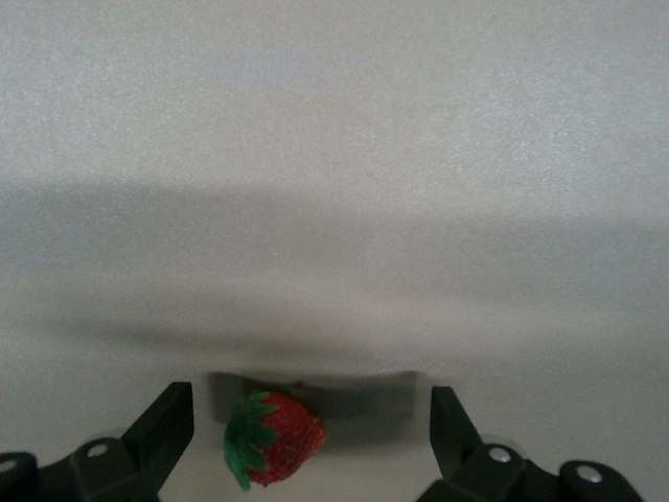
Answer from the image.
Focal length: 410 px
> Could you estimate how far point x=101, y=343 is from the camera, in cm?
The camera is 15.0 cm from point x=101, y=343.
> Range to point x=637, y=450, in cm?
Close to 16.2 cm.
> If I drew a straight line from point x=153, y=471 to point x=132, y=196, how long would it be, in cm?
Roughly 8.9 cm.
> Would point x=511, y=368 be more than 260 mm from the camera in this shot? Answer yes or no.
No
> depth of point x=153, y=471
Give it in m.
The camera is 0.119 m from point x=153, y=471.
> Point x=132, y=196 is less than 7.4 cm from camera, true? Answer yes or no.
No
